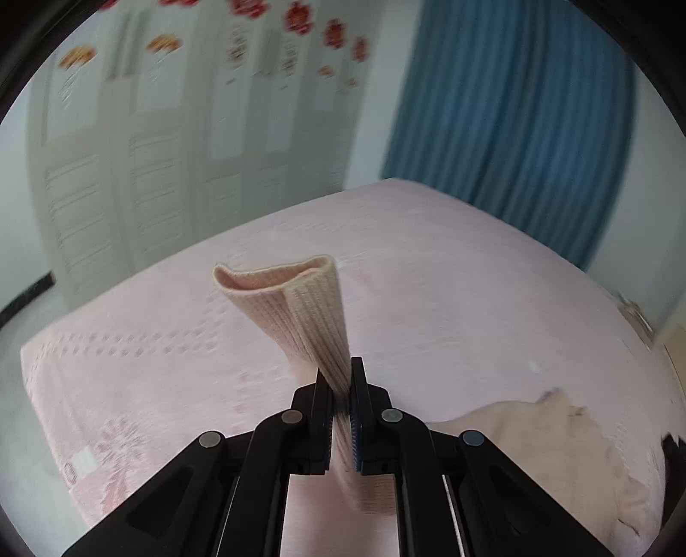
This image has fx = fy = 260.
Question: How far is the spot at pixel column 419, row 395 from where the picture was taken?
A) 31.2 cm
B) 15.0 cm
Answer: A

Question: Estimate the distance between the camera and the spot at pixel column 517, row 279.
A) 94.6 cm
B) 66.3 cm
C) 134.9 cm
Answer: B

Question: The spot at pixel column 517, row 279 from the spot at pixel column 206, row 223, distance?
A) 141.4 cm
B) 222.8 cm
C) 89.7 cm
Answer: A

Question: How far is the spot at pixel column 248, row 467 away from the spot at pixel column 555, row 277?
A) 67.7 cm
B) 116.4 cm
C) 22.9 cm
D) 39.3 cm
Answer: B

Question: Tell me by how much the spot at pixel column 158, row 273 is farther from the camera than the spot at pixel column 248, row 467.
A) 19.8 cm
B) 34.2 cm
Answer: B

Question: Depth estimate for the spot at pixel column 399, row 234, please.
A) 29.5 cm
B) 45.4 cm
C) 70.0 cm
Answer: C

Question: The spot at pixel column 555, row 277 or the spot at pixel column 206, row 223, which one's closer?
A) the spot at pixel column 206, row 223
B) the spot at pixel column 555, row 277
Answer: B

